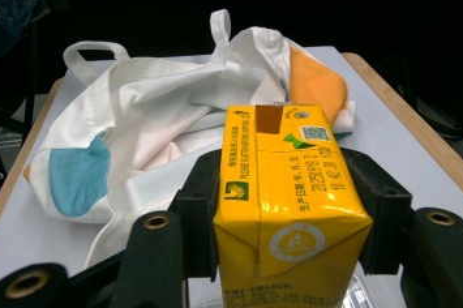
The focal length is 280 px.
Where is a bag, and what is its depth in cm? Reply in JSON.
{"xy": [131, 135], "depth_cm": 32.8}
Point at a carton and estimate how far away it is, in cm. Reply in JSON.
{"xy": [294, 219], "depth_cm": 6.2}
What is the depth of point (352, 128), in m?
0.364
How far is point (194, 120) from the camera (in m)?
0.370
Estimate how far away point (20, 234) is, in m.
0.278
